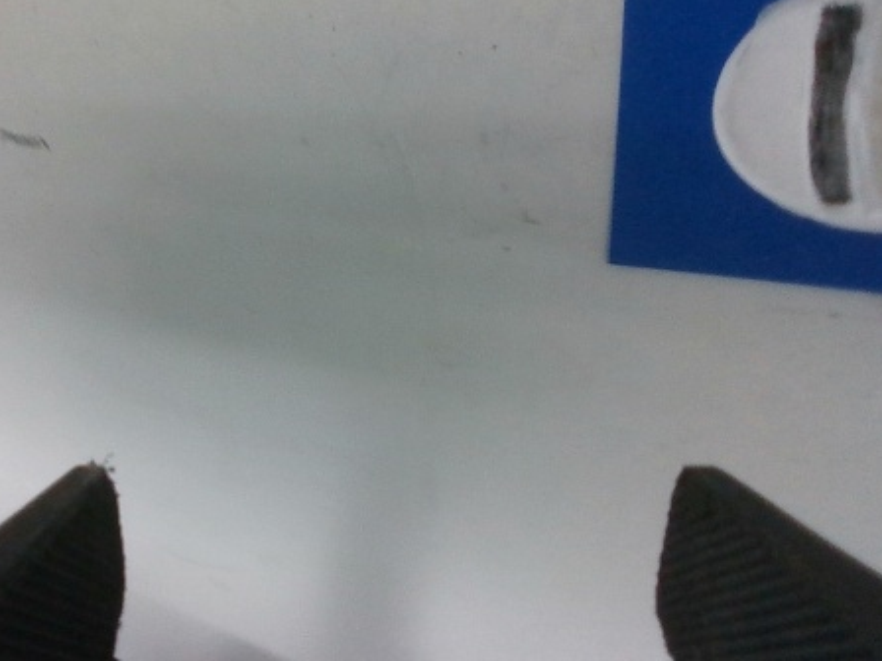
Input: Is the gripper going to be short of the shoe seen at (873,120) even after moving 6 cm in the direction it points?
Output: yes
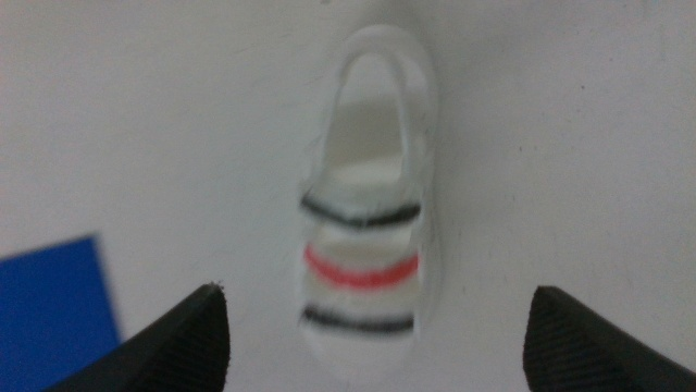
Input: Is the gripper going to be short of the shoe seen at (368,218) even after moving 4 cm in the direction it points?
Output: yes
